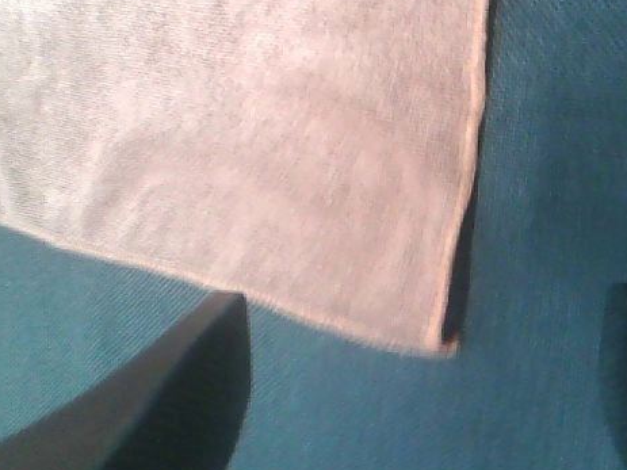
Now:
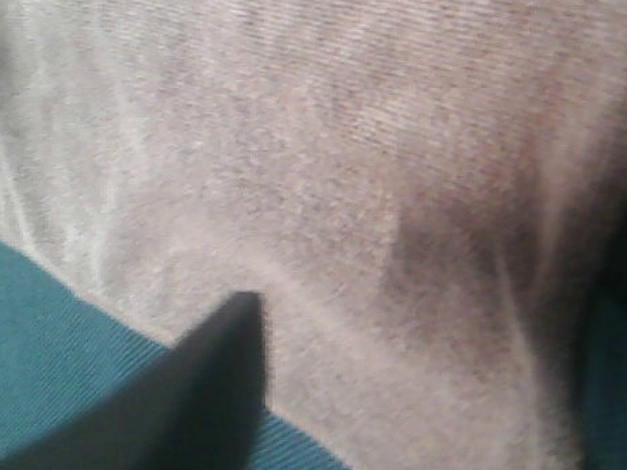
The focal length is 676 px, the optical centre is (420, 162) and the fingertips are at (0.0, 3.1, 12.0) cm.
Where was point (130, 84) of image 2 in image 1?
[122, 58]
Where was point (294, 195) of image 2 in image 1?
[249, 116]
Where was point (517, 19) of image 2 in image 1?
out of view
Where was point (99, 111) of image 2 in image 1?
[90, 88]
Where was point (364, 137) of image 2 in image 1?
[296, 68]
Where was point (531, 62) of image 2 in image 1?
[401, 7]
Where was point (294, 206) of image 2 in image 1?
[249, 123]
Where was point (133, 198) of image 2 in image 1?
[118, 146]
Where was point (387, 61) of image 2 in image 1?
[313, 18]
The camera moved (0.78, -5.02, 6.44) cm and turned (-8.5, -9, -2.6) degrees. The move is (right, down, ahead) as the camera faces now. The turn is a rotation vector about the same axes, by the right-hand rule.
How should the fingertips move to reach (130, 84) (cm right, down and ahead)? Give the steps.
Same point in image 1: (122, 58)
Lens distortion: small
With the camera's turn undone = (122, 58) rotated by (8.5, 9, 2.6) degrees = (241, -50)
Shift in y = -50 - 84 = -134 px
Pixels from centre = -50 - 162 = -212 px
Depth = (focal length · move down - pixels from centre · move ahead) / shift = (676 · (-5.02) - (-212) · 6.44) / (-134) = (-3393.52 - (-1365.28)) / (-134) = -2028.24 / (-134) = 15.1 cm
Right of the camera = (x - centre x) · depth / focal length = (130 - 420) · 15.1 / 676 = -6.5 cm
Down from the camera = (y - centre y) · depth / focal length = (84 - 162) · 15.1 / 676 = -1.7 cm
From the fingertips = (right, down, depth) - fingertips = (-6.5, -1.7, 15.1) - (0.0, 3.1, 12.0) = (-6.5, -4.8, 3.1) cm
Between the fingers? no
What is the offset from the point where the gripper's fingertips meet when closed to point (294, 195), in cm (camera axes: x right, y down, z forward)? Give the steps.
Same point in image 1: (249, 116)
Lens distortion: small
With the camera's turn undone = (249, 116) rotated by (8.5, 9, 2.6) degrees = (361, 11)
Shift in y = 11 - 195 = -184 px
Pixels from centre = 11 - 162 = -151 px
Depth = (focal length · move down - pixels from centre · move ahead) / shift = (676 · (-5.02) - (-151) · 6.44) / (-184) = (-3393.52 - (-972.44)) / (-184) = -2421.08 / (-184) = 13.2 cm
Right of the camera = (x - centre x) · depth / focal length = (294 - 420) · 13.2 / 676 = -2.5 cm
Down from the camera = (y - centre y) · depth / focal length = (195 - 162) · 13.2 / 676 = 0.6 cm
From the fingertips = (right, down, depth) - fingertips = (-2.5, 0.6, 13.2) - (0.0, 3.1, 12.0) = (-2.5, -2.5, 1.2) cm
Between the fingers? no
